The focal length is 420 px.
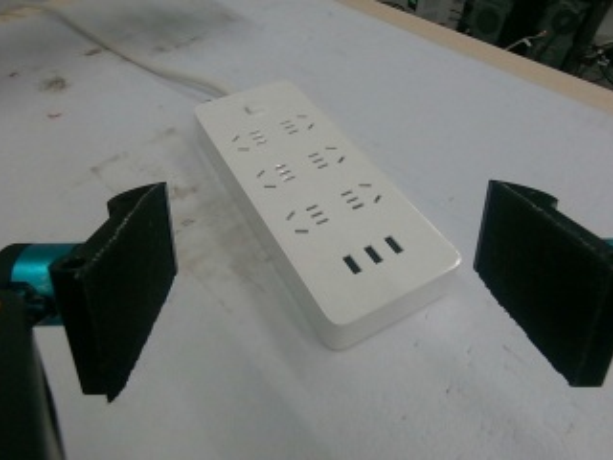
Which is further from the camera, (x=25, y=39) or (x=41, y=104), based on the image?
(x=25, y=39)

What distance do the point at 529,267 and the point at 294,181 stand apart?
18.9cm

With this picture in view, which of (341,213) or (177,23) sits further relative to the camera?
(177,23)

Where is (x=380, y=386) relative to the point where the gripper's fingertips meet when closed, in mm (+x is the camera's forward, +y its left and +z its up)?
(103, -33, -74)

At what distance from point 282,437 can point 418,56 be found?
38.9cm

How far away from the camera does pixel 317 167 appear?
278mm

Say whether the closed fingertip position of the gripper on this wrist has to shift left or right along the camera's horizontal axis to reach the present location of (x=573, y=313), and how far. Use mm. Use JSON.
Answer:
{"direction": "right", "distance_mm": 46}

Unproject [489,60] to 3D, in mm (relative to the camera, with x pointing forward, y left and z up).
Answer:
(439, -191, 177)

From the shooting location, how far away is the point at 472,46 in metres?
0.457

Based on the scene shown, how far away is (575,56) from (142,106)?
1.732 metres

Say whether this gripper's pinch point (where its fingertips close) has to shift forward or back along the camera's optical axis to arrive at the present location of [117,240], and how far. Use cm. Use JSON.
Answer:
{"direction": "back", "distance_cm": 3.1}

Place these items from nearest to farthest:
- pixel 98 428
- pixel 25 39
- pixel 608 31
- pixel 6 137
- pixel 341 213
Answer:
pixel 98 428 < pixel 341 213 < pixel 6 137 < pixel 25 39 < pixel 608 31

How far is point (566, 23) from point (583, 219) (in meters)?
1.533

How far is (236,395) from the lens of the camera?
8.30 inches

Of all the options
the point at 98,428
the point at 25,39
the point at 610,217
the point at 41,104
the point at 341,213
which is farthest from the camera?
the point at 25,39

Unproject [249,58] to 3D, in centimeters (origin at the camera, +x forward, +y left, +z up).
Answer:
(43.0, 5.9, 17.8)

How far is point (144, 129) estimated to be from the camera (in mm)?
351

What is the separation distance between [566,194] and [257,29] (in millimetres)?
358

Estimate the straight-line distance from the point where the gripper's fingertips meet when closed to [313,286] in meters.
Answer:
0.109

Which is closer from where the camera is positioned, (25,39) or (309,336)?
(309,336)

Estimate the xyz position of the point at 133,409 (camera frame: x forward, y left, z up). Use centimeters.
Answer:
(20.5, 8.7, -9.0)

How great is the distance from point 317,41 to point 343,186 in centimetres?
26.1

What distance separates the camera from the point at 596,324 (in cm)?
7.7

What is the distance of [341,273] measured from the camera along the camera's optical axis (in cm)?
22.5

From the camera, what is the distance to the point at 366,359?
0.737 ft

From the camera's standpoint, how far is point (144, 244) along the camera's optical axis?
9.5 cm

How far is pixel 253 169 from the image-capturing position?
0.276 m
